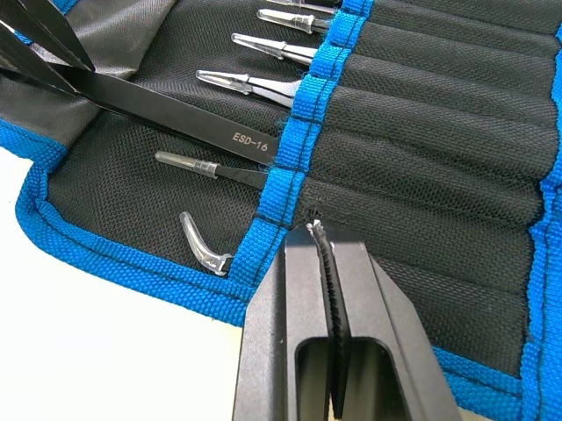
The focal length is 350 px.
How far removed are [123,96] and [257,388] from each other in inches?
4.52

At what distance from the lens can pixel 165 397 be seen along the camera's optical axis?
102 mm

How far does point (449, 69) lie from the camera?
12.9cm

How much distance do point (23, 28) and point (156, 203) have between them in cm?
7.9

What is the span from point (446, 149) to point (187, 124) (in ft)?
0.29

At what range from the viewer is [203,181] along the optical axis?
12.0 cm

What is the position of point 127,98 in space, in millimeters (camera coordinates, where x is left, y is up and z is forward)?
(56, 40, 127)

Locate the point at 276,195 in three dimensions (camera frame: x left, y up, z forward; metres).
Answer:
(0.001, 0.004, 0.111)

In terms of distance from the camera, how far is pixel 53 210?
0.390ft

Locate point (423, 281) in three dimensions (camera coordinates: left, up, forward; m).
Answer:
(-0.042, -0.022, 0.099)

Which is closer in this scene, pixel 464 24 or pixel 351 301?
pixel 351 301

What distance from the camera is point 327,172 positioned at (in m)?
0.11

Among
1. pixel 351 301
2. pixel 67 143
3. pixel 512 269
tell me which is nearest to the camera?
pixel 351 301

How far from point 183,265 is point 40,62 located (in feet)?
0.29

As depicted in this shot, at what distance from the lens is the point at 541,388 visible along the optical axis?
0.08m

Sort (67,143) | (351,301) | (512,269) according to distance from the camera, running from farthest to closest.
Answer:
(67,143), (512,269), (351,301)

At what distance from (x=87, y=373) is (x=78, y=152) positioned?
0.08 meters

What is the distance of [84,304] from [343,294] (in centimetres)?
8.8

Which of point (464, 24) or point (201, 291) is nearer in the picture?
point (201, 291)

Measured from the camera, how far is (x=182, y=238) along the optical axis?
4.42 inches

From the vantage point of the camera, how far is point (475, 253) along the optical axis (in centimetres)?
10.2

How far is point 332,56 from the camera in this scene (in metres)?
0.13
